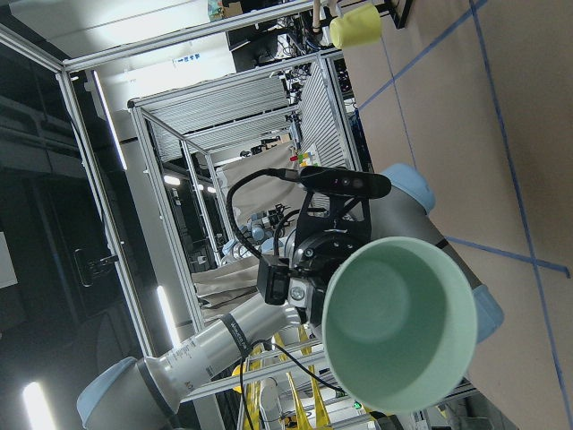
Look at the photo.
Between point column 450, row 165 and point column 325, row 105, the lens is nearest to point column 450, row 165.
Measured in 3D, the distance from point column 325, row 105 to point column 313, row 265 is 194.7 cm.
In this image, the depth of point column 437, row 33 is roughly 74.6 cm.
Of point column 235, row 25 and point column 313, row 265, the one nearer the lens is point column 313, row 265.
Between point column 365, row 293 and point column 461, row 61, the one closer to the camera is point column 365, row 293.
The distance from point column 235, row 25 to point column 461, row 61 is 90.4 cm.
